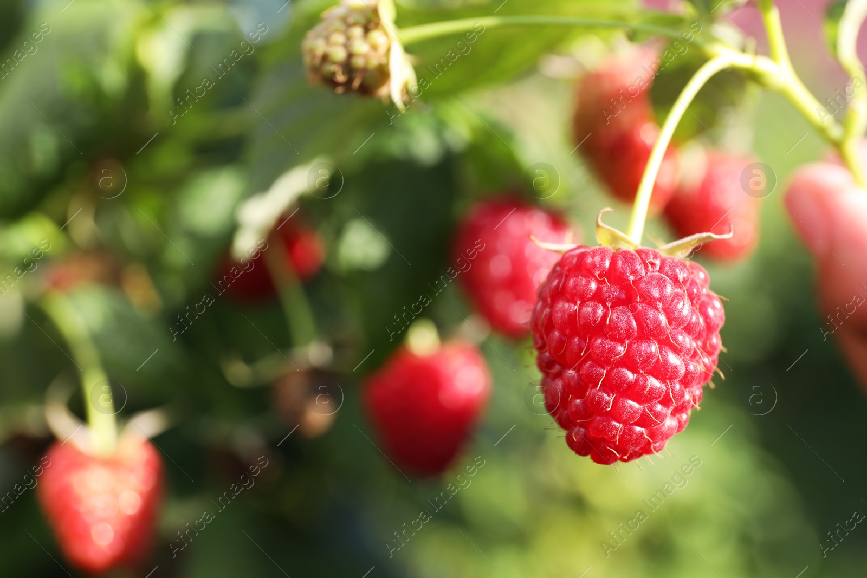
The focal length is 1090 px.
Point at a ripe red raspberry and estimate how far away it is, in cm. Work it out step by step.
Location: (624, 348)
Opposite edges: (610, 463), (638, 248)
Size in pixels = sqrt((638 - 610)^2 + (463 - 248)^2) = 217 px
Physical size: about 2.2 cm
Distance from the camera = focal length * physical size / size in pixels = 1090 * 2.2 / 217 = 11.1 cm
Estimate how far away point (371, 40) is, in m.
0.116
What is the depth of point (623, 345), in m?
0.110
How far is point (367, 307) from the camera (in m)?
0.152
